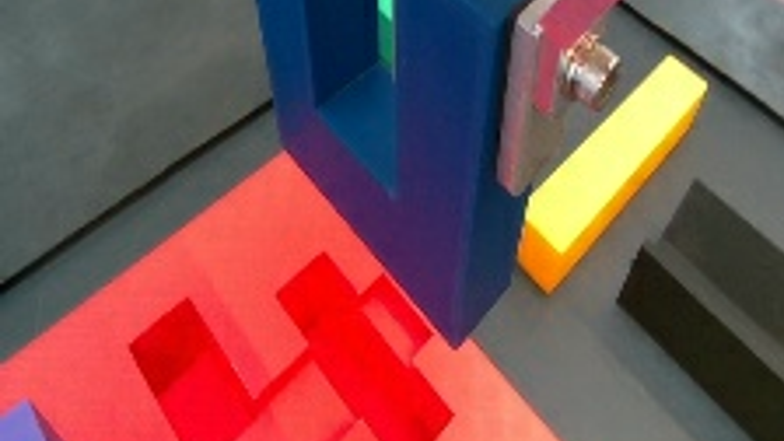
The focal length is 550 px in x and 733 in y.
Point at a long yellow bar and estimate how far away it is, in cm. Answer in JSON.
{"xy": [586, 194], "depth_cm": 37.5}
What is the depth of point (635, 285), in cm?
35.8
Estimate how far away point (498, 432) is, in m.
0.27
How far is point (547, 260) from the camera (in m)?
0.36
